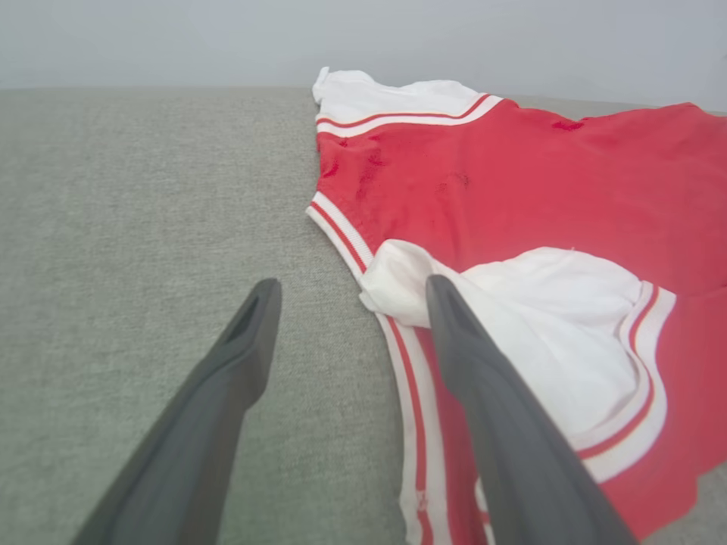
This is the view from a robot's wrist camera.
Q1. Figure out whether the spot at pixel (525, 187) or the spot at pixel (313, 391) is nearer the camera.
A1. spot at pixel (313, 391)

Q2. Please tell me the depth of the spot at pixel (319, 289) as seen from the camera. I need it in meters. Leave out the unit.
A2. 0.173

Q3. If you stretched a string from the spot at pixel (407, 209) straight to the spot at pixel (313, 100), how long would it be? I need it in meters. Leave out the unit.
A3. 0.144

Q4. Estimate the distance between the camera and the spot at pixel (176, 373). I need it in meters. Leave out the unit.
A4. 0.143

